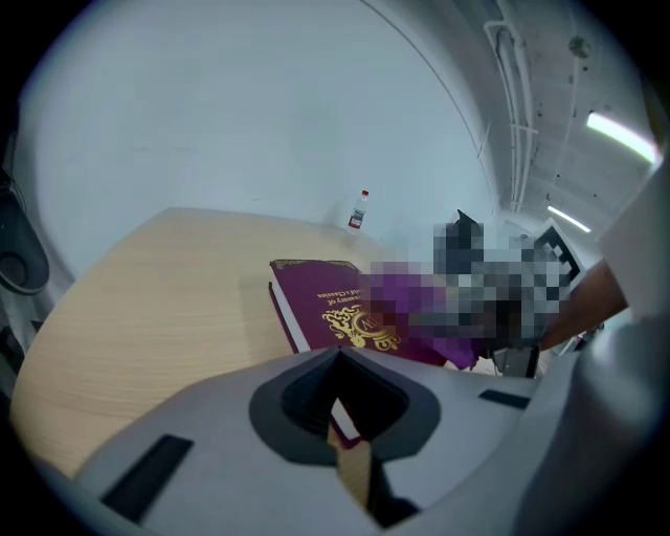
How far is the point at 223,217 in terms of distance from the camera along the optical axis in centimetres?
47.9

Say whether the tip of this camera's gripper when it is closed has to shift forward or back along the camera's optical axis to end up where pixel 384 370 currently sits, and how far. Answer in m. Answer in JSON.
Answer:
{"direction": "back", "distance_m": 0.042}

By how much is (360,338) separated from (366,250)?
1.664 ft

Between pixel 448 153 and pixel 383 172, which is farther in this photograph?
pixel 448 153

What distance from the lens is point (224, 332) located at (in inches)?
5.50

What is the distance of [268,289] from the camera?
0.228 metres

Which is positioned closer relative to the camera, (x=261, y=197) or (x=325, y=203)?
(x=261, y=197)

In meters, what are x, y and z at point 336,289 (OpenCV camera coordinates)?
(0.003, 0.029, 0.201)

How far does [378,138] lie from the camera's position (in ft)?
2.357

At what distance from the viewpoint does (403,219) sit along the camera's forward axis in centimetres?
111.4

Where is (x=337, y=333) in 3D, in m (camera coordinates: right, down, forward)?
(0.003, 0.060, 0.135)

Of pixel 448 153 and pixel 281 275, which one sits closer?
pixel 281 275

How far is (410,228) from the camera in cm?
120.7

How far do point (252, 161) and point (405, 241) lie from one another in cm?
119.9

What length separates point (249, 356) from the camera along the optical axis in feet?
0.421

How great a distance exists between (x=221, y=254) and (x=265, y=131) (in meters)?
0.571

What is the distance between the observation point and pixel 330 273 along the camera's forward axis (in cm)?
23.5

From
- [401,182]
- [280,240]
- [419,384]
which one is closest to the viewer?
[419,384]

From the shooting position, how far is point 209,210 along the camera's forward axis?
504 millimetres

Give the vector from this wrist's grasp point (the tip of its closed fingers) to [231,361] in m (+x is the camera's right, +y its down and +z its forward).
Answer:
(-0.101, 0.034, 0.007)

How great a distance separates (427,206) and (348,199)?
820 millimetres

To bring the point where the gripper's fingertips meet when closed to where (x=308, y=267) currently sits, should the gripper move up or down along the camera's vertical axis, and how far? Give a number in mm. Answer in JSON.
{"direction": "up", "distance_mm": 52}

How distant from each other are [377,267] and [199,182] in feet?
2.421

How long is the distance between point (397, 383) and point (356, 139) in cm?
94.0

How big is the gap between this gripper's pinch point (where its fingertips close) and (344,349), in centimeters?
1.1

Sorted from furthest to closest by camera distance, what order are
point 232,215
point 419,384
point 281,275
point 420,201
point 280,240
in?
1. point 420,201
2. point 232,215
3. point 280,240
4. point 281,275
5. point 419,384

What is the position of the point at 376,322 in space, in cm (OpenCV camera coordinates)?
(4.6, 6.1, 16.3)
